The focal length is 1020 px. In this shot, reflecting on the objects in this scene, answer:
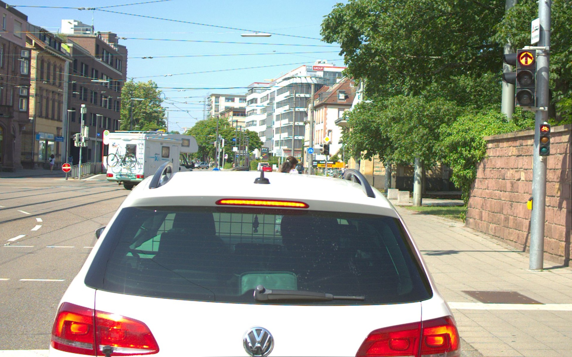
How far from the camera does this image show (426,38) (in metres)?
27.8

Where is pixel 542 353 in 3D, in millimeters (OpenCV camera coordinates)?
(1981, 1363, 7831)

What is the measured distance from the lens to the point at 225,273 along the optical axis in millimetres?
3805

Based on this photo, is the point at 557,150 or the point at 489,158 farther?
the point at 489,158

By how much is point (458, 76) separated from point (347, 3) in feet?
20.4

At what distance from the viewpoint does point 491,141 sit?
21.3 meters

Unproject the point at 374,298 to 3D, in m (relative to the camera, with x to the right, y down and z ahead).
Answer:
(0.33, 0.45, 3.78)

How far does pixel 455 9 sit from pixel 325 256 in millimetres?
20123

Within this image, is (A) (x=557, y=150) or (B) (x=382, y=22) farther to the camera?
(B) (x=382, y=22)

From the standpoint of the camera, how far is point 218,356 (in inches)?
142

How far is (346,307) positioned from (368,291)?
0.42 feet

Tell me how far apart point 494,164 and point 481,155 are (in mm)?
678

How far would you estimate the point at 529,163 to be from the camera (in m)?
18.3

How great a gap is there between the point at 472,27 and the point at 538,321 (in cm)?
1899

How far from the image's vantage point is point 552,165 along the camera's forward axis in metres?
14.5

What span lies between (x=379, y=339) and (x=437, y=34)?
23.0 m

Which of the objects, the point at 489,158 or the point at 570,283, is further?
the point at 489,158

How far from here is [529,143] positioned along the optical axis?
18407mm

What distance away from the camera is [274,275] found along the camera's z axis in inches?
147

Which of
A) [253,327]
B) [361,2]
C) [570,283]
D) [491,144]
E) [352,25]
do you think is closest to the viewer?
[253,327]

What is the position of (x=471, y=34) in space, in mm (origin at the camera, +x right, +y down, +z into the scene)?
(4935, -3687, 26872)

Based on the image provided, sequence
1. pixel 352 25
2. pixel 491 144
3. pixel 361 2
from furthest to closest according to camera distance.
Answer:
pixel 352 25
pixel 361 2
pixel 491 144

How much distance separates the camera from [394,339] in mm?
3689
